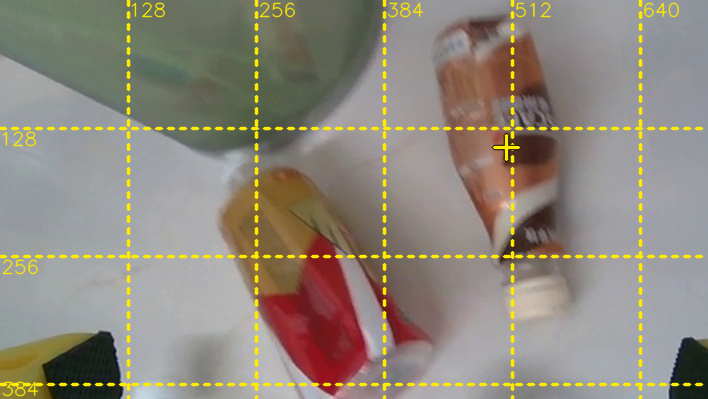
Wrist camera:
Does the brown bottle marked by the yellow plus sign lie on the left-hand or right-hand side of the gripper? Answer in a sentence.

From the hand's current position, the brown bottle marked by the yellow plus sign is to the right.

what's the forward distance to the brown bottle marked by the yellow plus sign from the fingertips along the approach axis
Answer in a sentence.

The approach-axis offset between the TCP and the brown bottle marked by the yellow plus sign is 19.4 centimetres.

